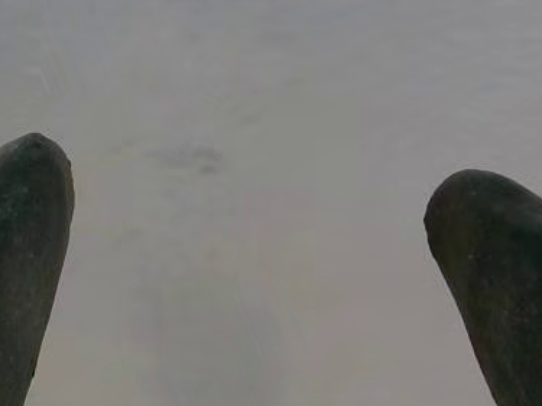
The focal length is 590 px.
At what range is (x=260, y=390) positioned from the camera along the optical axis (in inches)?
15.78

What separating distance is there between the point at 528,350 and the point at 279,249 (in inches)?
9.37

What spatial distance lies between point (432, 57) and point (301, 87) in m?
0.055

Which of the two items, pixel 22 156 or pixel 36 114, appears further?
pixel 36 114

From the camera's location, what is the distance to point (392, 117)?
0.256m

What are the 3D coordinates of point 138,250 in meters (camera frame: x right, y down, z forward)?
(-0.078, 0.028, 0.339)

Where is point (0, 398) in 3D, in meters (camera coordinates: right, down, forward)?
(-0.033, 0.024, 0.069)

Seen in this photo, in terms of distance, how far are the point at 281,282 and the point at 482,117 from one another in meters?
0.140

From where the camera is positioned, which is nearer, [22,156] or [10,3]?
[22,156]

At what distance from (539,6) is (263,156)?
5.06 inches

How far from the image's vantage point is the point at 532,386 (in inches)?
3.12

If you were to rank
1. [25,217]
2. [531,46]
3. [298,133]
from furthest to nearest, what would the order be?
[298,133] > [531,46] > [25,217]

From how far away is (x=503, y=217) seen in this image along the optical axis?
85mm

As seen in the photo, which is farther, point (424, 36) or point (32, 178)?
point (424, 36)

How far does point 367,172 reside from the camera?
276mm

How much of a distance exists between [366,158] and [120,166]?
12.5 centimetres

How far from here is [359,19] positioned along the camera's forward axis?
0.759 feet

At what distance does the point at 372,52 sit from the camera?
0.239 m

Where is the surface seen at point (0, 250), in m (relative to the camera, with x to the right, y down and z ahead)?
(-0.032, 0.006, 0.067)

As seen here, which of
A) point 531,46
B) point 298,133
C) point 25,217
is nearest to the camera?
point 25,217

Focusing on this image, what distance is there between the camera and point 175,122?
0.277 metres

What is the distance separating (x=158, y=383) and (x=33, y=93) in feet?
0.778

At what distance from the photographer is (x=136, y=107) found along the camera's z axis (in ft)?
0.902
